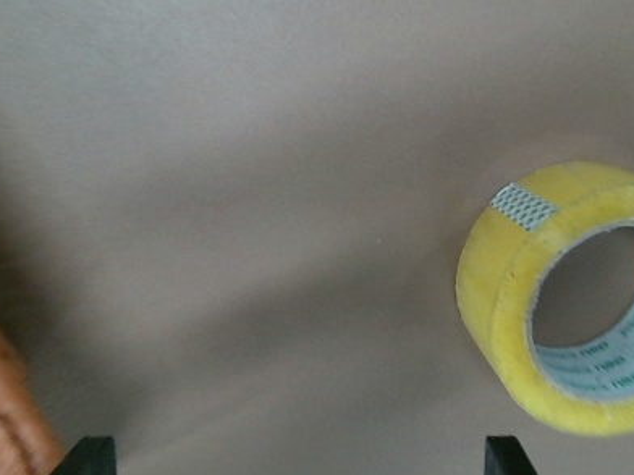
Where, right or left, would the tape be in a left-right mirrored copy of the picture? Answer in JSON.
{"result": "left"}
Measured horizontally, which side edge of the photo is a shorter distance from the tape: right or left? Answer in JSON.
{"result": "right"}
